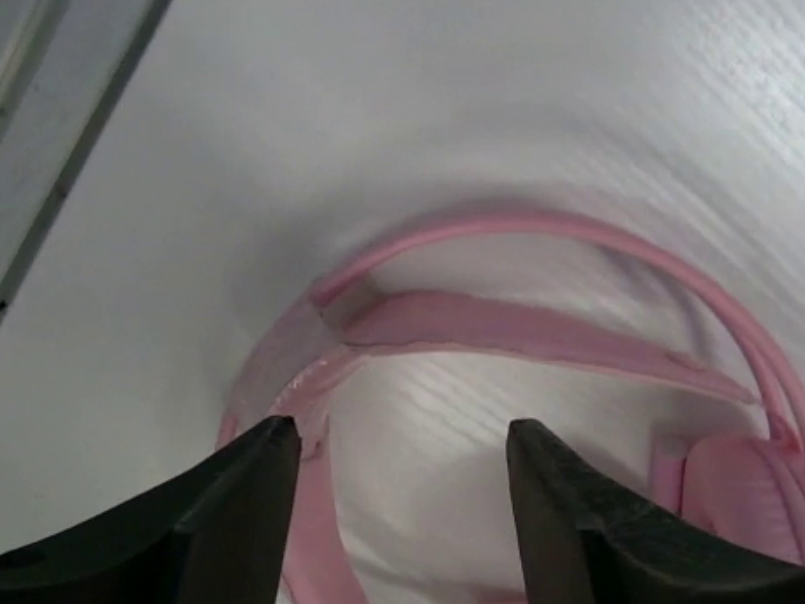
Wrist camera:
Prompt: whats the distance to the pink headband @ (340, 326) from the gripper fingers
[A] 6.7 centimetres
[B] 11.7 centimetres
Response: [A] 6.7 centimetres

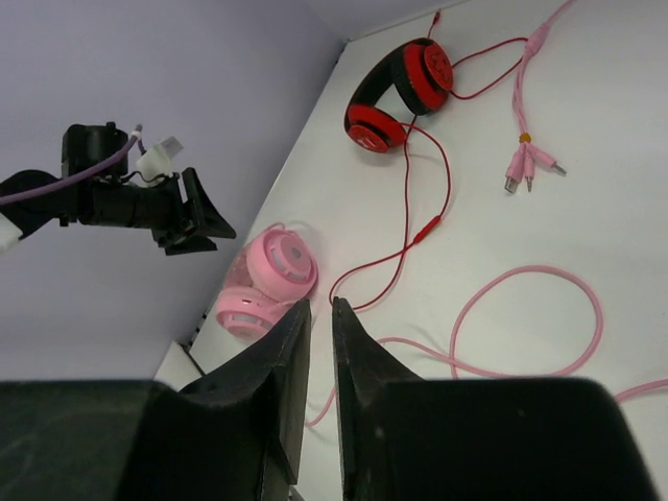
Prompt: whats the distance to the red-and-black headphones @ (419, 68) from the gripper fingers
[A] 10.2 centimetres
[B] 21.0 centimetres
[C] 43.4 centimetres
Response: [C] 43.4 centimetres

